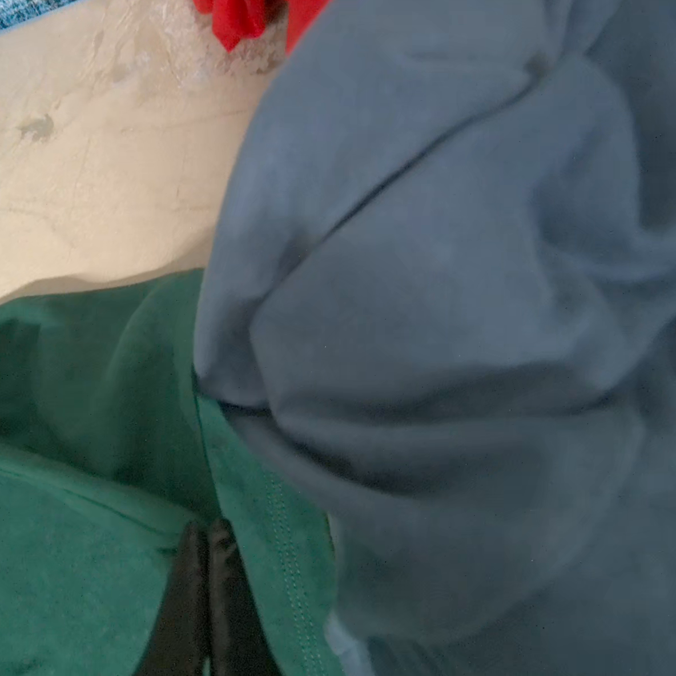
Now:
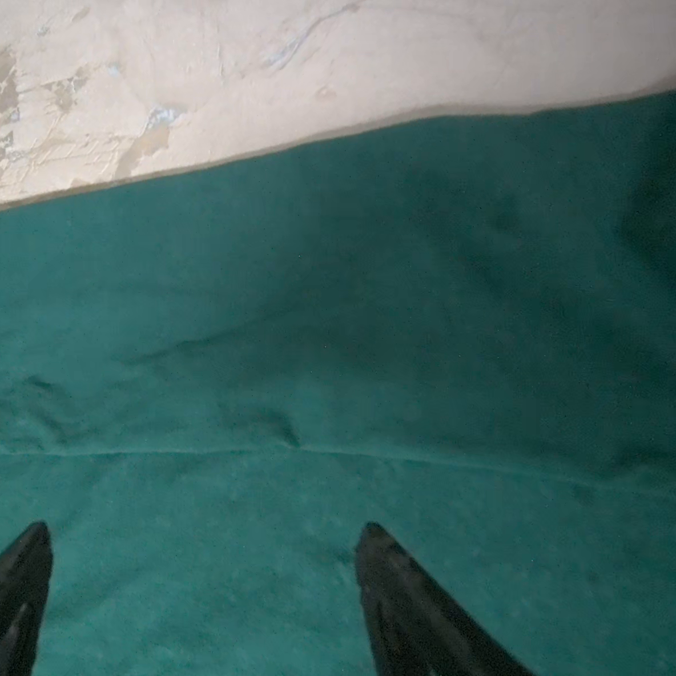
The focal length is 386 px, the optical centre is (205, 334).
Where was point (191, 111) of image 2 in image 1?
out of view
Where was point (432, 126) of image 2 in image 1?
[19, 306]
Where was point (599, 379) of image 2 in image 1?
[147, 474]
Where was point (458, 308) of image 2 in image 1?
[60, 440]
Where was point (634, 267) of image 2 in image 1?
[146, 391]
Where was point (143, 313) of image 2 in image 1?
out of view
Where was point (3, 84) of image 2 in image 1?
out of view
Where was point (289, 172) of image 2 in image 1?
out of view
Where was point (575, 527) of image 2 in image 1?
[158, 588]
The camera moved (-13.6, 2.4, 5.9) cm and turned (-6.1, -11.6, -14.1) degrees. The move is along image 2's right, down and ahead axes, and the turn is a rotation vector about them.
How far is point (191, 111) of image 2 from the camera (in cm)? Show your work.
Same point in image 1: out of view, so can't triangulate
Estimated depth ≈ 20.6 cm
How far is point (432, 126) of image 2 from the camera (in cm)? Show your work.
Same point in image 1: (19, 306)
Lens distortion: small, but non-square pixels can throw off triangulation
Estimated depth ≈ 15.3 cm
